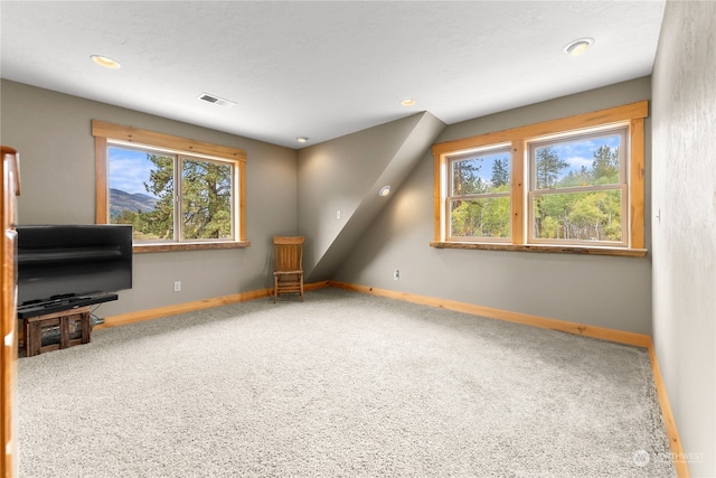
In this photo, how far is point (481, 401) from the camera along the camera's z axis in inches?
74.9

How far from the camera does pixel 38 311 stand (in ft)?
8.39

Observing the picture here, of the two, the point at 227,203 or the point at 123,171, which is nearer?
the point at 123,171

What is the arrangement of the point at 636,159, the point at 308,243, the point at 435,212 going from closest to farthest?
the point at 636,159
the point at 435,212
the point at 308,243

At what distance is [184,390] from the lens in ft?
6.66

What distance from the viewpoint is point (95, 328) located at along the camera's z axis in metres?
3.17

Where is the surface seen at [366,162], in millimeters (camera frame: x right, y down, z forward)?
(110, -994, 4137)

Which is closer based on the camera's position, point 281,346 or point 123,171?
point 281,346

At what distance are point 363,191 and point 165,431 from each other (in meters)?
3.18

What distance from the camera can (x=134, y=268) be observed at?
11.3 feet

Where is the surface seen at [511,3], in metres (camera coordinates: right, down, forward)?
(0.89, -1.36, 1.84)

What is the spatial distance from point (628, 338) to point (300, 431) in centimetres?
289

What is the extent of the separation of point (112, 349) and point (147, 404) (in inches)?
46.3

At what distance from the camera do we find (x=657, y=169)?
7.56 feet

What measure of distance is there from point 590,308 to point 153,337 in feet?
13.5

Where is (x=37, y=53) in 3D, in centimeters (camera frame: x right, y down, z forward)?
(-233, -135, 230)

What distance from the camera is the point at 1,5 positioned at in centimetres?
181

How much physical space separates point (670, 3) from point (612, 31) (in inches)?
16.0

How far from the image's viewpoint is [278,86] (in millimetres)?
2885

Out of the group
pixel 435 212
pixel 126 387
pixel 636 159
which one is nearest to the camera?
pixel 126 387

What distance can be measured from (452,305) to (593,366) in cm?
171

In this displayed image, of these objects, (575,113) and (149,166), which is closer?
(575,113)

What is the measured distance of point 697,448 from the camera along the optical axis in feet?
3.66
